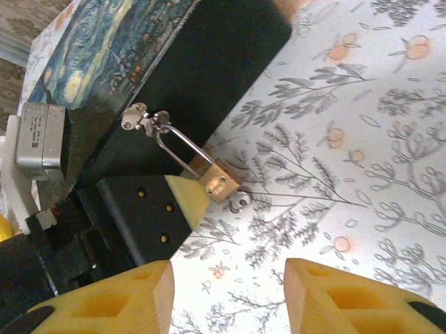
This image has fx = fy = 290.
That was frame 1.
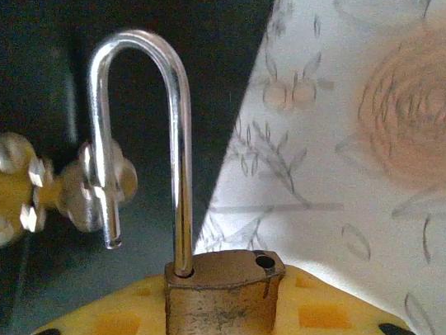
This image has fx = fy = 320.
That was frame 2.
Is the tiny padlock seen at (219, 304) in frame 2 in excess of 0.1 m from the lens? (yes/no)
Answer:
No.
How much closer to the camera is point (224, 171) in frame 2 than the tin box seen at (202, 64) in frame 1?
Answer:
0.071 m.
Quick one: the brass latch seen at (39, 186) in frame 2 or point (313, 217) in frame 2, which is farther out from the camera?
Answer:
Point (313, 217) in frame 2.
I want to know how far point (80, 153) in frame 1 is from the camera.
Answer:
0.213 m.
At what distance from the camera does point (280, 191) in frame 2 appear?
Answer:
0.112 m.
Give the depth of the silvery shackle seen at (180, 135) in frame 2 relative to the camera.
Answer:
0.074 m.
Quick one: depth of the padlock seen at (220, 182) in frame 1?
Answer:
0.209 m.
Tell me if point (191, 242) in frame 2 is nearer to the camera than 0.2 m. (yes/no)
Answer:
Yes.
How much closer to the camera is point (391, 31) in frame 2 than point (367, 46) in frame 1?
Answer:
0.093 m.
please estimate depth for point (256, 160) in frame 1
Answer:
0.221 m.
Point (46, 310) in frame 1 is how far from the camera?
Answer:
0.063 m.
